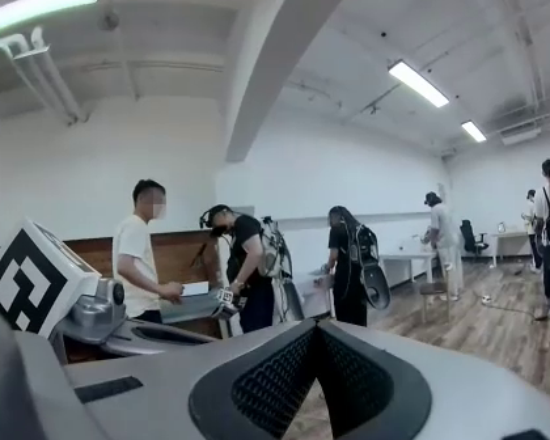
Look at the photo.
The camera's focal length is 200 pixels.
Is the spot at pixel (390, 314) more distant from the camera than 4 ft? yes
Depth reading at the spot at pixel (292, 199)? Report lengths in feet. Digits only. 8.1
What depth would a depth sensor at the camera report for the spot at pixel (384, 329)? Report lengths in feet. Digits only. 6.1
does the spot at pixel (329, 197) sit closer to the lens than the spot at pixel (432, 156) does yes
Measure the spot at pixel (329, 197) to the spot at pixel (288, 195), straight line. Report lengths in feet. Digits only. 2.0
